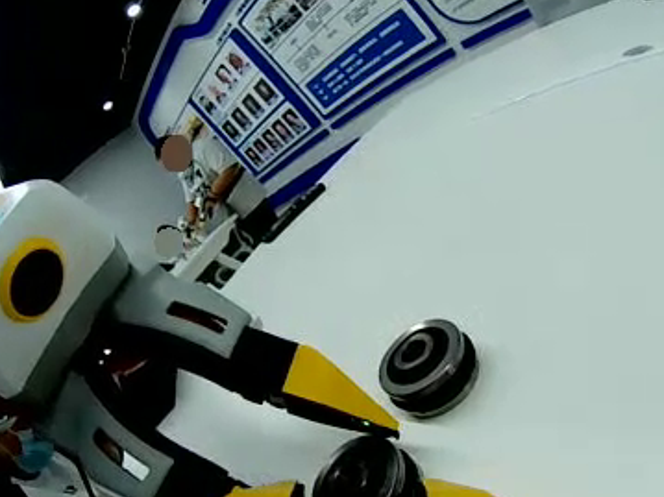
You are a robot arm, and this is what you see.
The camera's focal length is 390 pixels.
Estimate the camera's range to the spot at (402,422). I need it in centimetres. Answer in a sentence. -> The distance from the camera to the spot at (402,422) is 15.9cm.
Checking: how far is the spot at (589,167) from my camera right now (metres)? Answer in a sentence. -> The distance between the lens and the spot at (589,167) is 0.209m.
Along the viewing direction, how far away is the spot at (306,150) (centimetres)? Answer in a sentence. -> Relative to the camera, the spot at (306,150) sits at a depth of 326.7cm.
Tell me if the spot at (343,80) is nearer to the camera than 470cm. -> yes
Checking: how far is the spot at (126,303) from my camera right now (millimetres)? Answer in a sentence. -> In camera coordinates, the spot at (126,303) has a depth of 141mm.
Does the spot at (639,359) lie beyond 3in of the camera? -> yes
